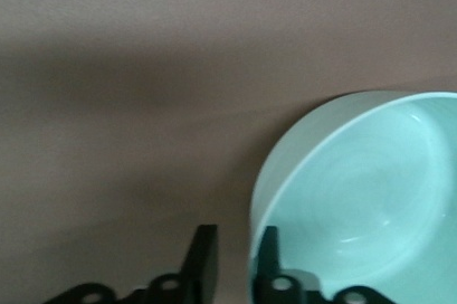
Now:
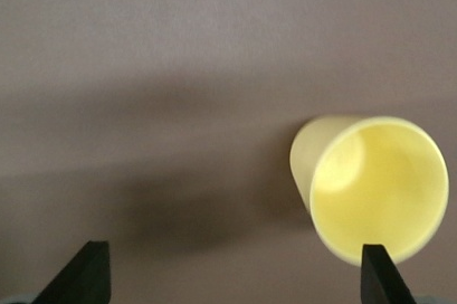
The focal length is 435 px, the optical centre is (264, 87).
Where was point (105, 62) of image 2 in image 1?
out of view
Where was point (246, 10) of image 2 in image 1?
out of view
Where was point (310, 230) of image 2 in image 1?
out of view
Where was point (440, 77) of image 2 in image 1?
out of view
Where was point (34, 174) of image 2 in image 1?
out of view
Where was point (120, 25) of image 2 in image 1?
out of view
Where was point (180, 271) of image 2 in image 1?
out of view
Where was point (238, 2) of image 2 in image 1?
out of view
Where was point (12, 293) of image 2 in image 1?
out of view
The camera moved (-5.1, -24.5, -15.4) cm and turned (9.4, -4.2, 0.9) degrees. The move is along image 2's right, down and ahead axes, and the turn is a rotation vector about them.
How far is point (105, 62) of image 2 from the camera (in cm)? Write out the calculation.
Match in image 1: out of view, so can't triangulate
Depth by eye ≈ 27.0 cm
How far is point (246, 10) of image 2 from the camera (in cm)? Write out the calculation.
Match in image 1: out of view, so can't triangulate
Depth by eye ≈ 28.5 cm
